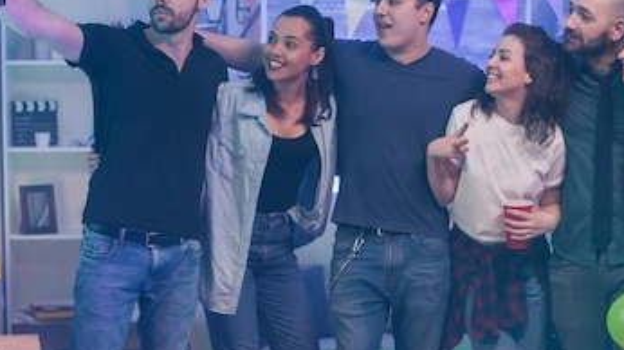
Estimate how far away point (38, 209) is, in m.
5.883
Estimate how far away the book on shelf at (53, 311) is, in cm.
564.1
